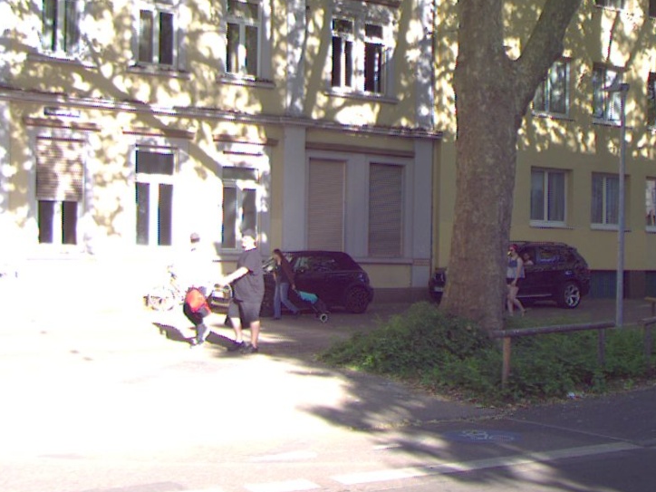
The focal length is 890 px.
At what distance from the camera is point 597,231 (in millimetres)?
29014

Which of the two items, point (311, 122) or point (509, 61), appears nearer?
point (509, 61)

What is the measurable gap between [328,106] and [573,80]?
9108 millimetres

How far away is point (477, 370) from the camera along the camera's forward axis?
10297 millimetres

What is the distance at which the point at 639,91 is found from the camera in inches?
1179

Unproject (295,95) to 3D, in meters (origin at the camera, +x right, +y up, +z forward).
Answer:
(-0.85, 3.77, 23.36)

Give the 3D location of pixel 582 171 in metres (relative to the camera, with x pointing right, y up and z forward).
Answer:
(8.14, 2.28, 28.59)

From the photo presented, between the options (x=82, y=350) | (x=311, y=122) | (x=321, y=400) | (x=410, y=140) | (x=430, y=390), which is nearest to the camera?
(x=321, y=400)

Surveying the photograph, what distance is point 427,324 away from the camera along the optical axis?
41.1 ft

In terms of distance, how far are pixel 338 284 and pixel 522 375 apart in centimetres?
1140

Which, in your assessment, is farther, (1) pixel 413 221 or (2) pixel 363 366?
(1) pixel 413 221

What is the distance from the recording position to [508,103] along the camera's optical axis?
13.0 m

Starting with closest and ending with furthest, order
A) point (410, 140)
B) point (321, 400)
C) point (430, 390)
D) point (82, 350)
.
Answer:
point (321, 400) < point (430, 390) < point (82, 350) < point (410, 140)

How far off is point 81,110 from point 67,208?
9.02 ft

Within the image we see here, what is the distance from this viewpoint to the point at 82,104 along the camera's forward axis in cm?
2067

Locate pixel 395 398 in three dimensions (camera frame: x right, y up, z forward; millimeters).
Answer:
(722, -1558, 9476)

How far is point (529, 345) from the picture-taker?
11.1 metres

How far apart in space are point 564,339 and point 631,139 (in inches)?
727

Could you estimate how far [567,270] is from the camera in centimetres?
2492

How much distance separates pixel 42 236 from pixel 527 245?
1267 centimetres

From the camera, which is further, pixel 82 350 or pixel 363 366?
pixel 82 350

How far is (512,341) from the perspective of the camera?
36.4 feet

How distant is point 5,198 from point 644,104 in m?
23.3
